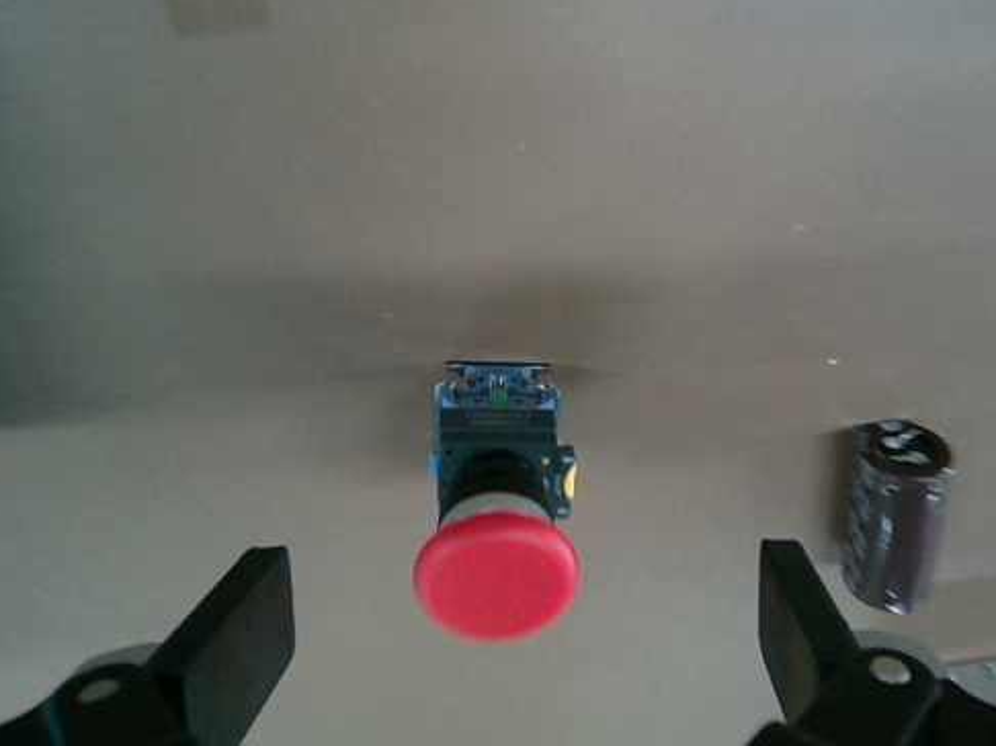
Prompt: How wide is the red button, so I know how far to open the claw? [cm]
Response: 3.9 cm

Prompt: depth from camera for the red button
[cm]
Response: 18.7 cm

